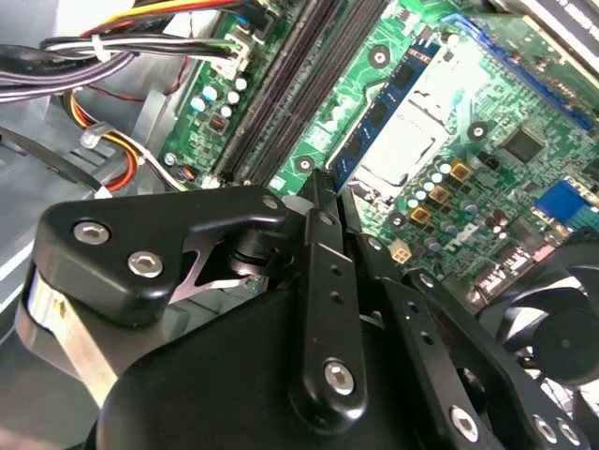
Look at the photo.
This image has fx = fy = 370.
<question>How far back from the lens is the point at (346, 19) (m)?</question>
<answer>I'd say 0.188 meters.</answer>
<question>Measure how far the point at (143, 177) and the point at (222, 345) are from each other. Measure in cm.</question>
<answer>They're about 21.2 centimeters apart.</answer>
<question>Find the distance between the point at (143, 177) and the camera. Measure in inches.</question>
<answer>9.9 inches, roughly.</answer>
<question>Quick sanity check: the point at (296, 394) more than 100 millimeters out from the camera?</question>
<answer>nope</answer>
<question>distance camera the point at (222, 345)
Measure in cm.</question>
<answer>The camera is 6.8 centimeters from the point at (222, 345).</answer>
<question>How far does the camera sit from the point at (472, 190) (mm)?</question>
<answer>Its depth is about 240 millimeters.</answer>
